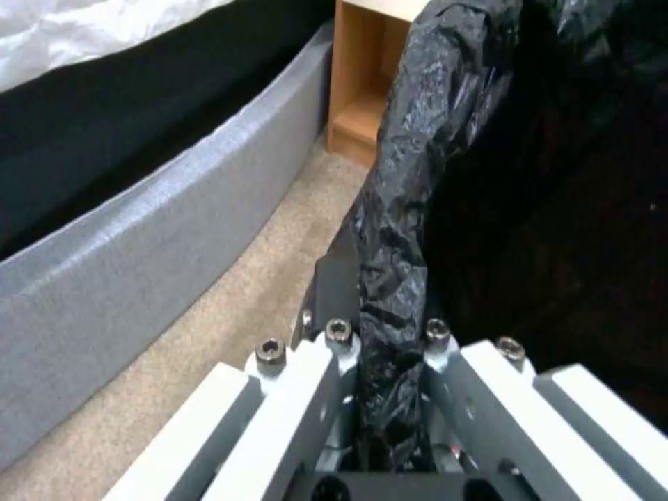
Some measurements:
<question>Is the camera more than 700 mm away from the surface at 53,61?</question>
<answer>No.</answer>
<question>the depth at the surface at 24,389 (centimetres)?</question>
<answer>Approx. 38.5 cm.</answer>
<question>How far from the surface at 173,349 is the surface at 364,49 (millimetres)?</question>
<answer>Approx. 680 mm.</answer>
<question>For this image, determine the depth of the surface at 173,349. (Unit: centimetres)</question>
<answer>Approx. 52.4 cm.</answer>
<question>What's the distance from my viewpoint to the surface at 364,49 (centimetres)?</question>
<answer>Approx. 85.3 cm.</answer>
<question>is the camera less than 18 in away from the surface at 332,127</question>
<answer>No.</answer>
